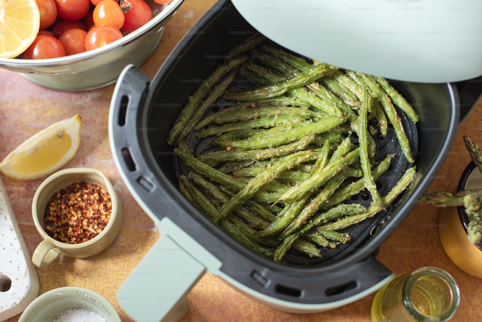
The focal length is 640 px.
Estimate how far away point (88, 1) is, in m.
0.550
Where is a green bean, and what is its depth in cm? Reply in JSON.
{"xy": [283, 135], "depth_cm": 51.6}
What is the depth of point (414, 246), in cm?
54.2
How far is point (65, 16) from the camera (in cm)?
54.7
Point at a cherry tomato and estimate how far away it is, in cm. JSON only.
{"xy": [44, 48], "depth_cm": 51.9}
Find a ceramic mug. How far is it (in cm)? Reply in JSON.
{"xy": [68, 248], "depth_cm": 50.0}
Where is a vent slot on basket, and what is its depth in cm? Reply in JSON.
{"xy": [341, 288], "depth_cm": 43.5}
